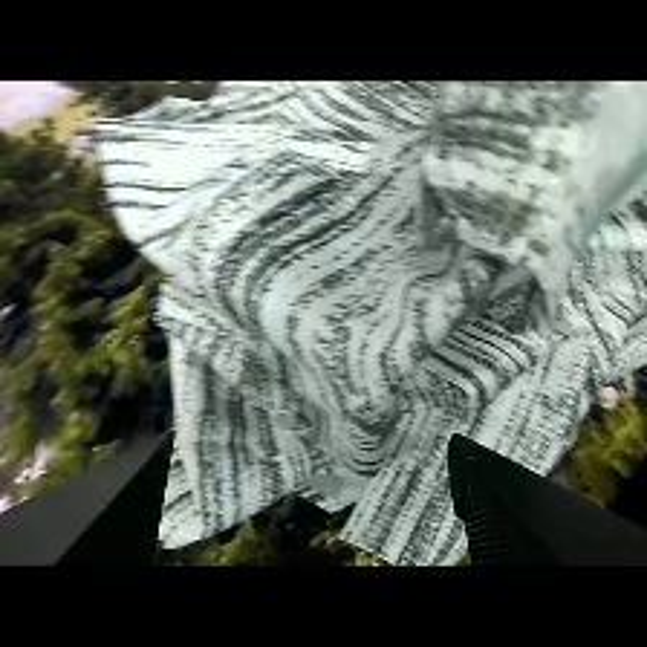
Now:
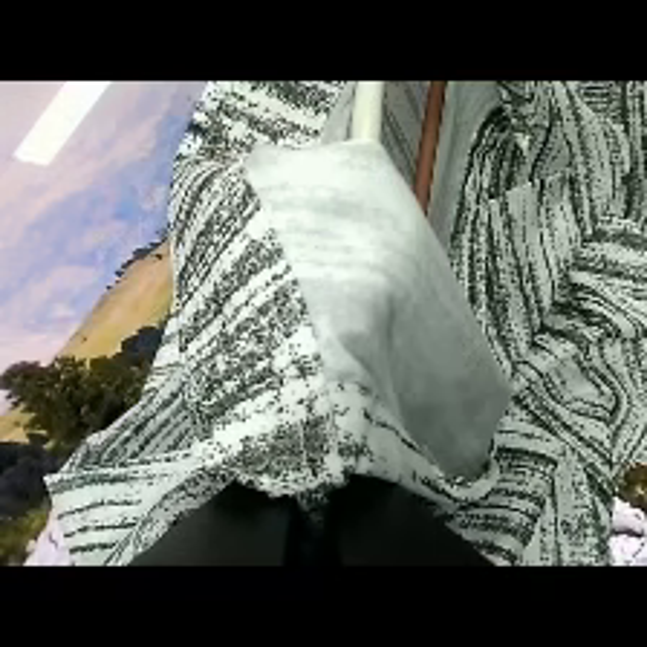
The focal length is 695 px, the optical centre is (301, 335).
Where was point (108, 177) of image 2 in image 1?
out of view
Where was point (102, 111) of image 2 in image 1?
out of view
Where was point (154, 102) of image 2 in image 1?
out of view
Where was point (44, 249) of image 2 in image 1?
out of view
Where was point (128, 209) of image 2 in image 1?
out of view
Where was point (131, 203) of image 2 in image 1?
out of view
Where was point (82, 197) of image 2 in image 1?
out of view
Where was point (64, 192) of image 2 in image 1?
out of view
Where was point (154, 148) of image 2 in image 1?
out of view
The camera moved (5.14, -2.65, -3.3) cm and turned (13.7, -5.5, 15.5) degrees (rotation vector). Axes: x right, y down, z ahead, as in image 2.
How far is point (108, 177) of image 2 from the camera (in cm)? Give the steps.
In image 1: out of view, so can't triangulate
Depth by eye ≈ 63.0 cm
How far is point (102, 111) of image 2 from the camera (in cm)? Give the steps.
In image 1: out of view, so can't triangulate
Depth by eye ≈ 67.4 cm
